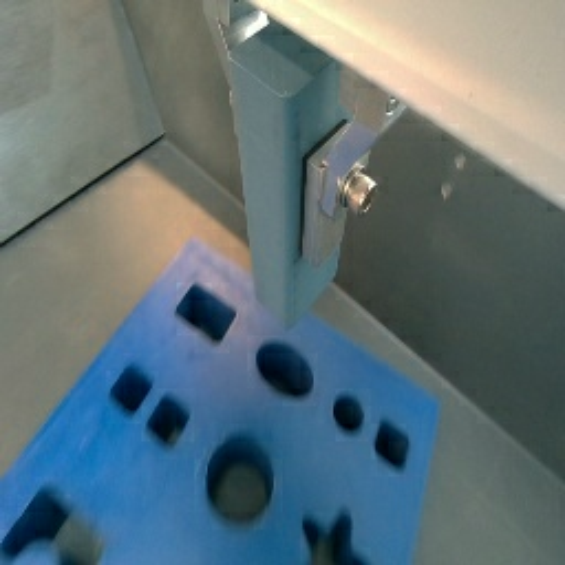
Point (45,34) has a depth from the camera of 36.5 centimetres.
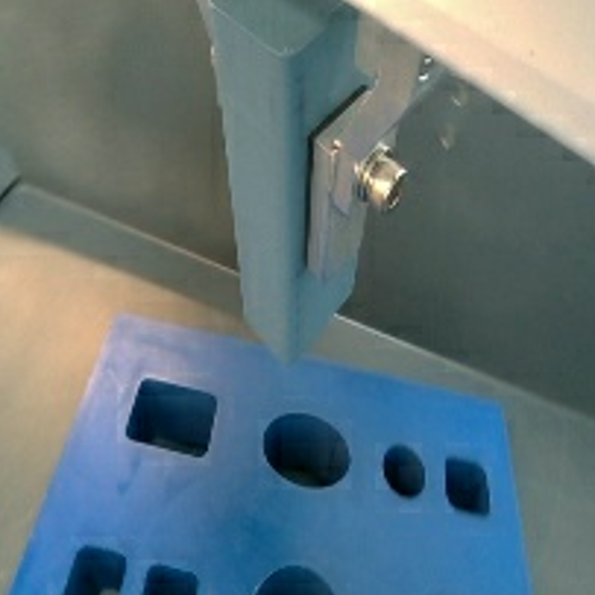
Point (417,197) has a depth from the camera of 30.5 centimetres.
